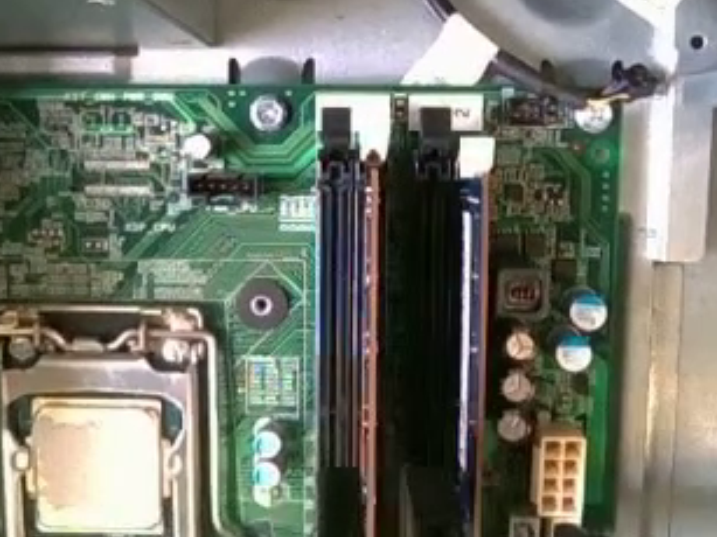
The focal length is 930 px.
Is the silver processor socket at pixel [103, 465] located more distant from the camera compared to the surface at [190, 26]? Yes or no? yes
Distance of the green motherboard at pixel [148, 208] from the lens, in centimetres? It's about 20.8 centimetres away.
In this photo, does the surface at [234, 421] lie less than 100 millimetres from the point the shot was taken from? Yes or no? no
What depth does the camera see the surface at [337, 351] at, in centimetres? Somewhere near 19.7 centimetres.
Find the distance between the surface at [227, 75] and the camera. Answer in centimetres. Estimated at 21.3 centimetres.
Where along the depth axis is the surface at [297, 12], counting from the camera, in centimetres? The surface at [297, 12] sits about 21.2 centimetres away.
